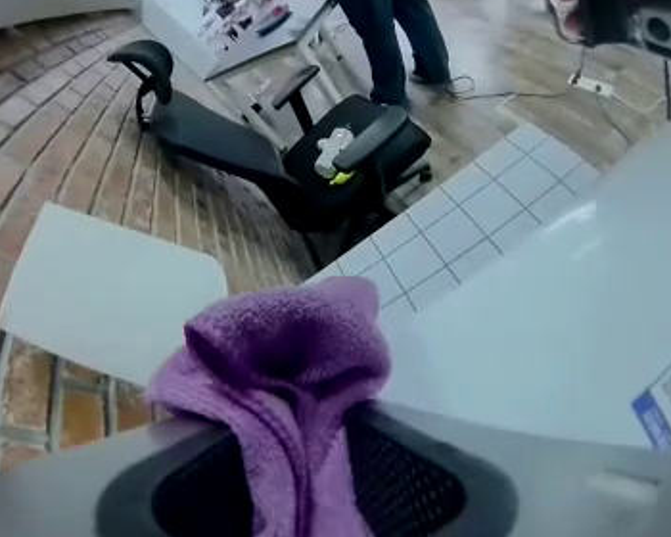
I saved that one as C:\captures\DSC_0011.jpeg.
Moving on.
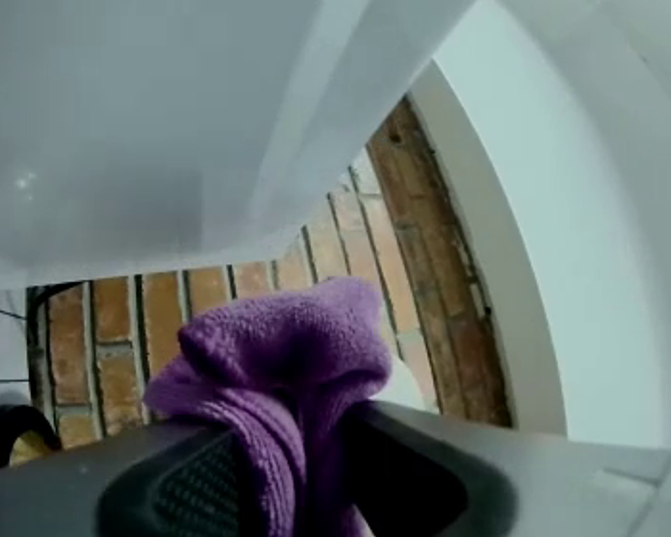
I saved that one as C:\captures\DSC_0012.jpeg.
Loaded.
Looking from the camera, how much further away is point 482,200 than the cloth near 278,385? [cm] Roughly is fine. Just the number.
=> 41
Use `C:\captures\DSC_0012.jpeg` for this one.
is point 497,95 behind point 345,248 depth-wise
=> Yes
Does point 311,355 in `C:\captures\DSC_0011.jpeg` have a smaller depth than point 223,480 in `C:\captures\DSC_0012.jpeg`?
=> No
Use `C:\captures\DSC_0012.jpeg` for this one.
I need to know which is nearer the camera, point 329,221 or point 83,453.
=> point 83,453
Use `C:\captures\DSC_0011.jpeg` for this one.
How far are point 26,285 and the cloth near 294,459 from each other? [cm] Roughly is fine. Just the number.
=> 21
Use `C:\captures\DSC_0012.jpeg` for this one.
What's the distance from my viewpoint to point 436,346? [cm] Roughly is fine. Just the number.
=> 48
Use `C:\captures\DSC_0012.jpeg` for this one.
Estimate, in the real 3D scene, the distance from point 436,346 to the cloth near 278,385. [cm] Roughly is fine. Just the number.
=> 44
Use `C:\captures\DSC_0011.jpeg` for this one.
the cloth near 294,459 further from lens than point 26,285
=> No
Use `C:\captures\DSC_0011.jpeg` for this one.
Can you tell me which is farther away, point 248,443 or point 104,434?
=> point 104,434
